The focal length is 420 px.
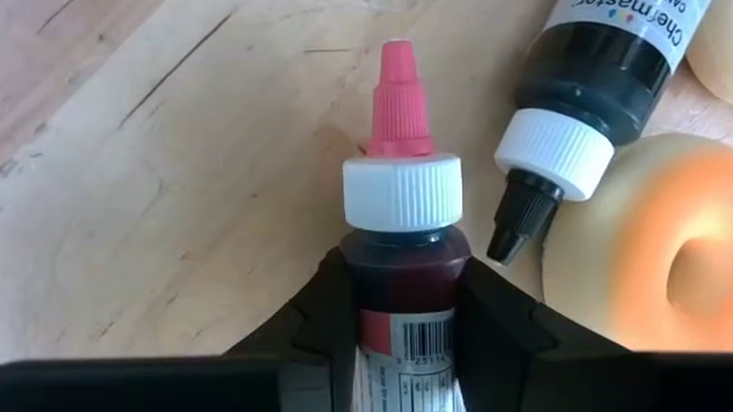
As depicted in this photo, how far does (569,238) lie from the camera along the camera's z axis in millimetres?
125

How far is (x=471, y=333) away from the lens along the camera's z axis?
81 mm

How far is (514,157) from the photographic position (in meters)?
0.106

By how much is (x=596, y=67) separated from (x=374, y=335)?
81 millimetres

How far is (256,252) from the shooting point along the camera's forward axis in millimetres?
109

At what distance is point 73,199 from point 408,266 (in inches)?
3.03

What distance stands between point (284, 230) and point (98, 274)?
4.4 cm

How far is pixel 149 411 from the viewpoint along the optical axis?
0.034 metres

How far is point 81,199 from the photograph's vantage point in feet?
0.311

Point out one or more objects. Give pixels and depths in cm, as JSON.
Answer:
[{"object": "black-nozzled bottle", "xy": [577, 95], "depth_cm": 9.9}, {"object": "pink-capped bottle", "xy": [401, 250], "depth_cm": 8.9}, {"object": "orange donut", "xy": [665, 256], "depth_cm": 11.4}]

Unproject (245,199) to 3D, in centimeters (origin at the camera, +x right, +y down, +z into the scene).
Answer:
(-3.1, -0.2, 10.6)

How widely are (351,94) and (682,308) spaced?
0.386ft

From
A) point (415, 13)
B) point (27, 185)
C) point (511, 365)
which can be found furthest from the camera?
point (415, 13)

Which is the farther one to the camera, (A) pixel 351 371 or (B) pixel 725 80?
(B) pixel 725 80

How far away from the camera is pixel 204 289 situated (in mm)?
106

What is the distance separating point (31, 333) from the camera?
9.6 cm

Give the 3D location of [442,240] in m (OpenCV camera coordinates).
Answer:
(0.016, 0.007, 0.091)

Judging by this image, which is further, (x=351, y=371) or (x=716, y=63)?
(x=716, y=63)
